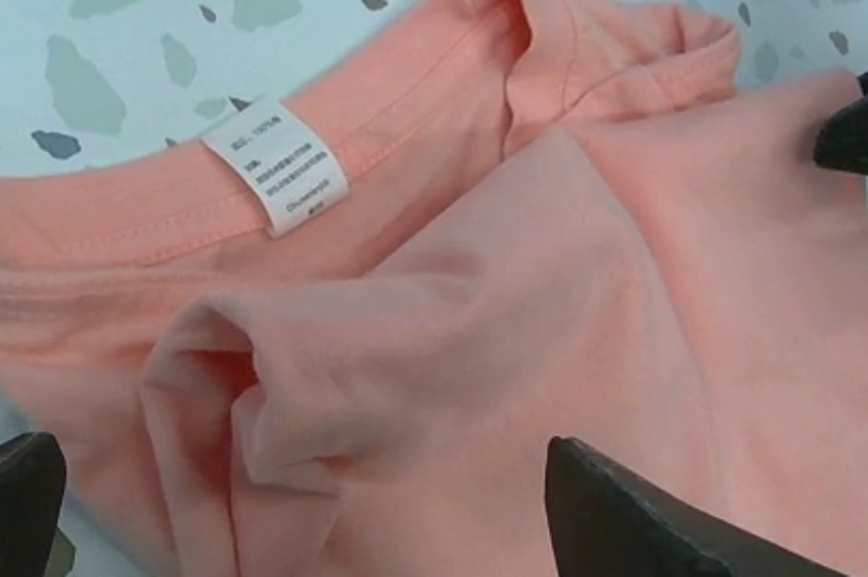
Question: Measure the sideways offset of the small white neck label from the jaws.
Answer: 0.9 cm to the left

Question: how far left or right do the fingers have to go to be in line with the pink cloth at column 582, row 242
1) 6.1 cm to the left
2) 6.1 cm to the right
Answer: 2

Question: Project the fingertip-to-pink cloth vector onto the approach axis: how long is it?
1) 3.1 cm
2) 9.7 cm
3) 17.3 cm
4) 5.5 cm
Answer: 4

